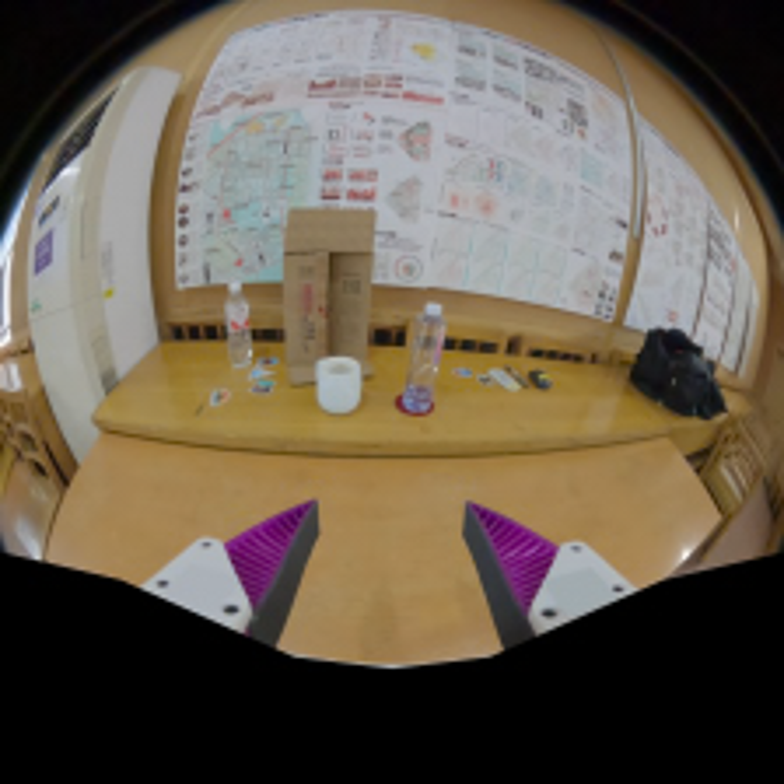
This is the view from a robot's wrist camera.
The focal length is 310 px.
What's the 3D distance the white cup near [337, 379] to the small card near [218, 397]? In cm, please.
30.6
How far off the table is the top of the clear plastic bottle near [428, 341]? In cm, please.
26.7
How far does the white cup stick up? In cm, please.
14.9
